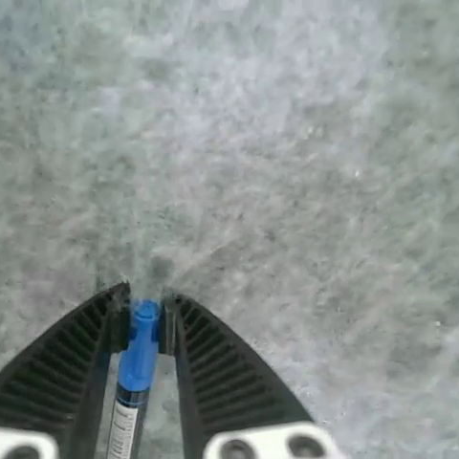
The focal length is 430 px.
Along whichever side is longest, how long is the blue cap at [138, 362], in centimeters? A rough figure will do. 3cm
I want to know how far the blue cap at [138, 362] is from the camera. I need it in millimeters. 127mm
